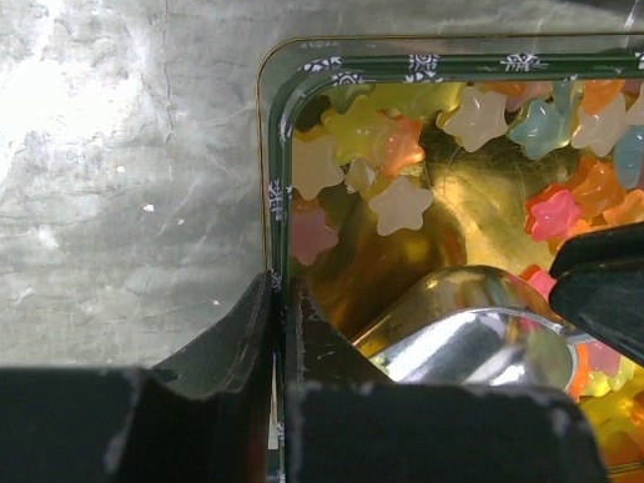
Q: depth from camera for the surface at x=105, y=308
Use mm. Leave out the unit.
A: 173
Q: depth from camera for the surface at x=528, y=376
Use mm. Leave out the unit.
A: 157
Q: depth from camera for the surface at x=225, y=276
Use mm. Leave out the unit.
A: 177
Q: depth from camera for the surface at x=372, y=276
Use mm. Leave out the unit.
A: 178
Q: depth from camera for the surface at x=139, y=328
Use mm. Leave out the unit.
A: 179
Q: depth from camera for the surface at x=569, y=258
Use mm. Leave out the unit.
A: 144
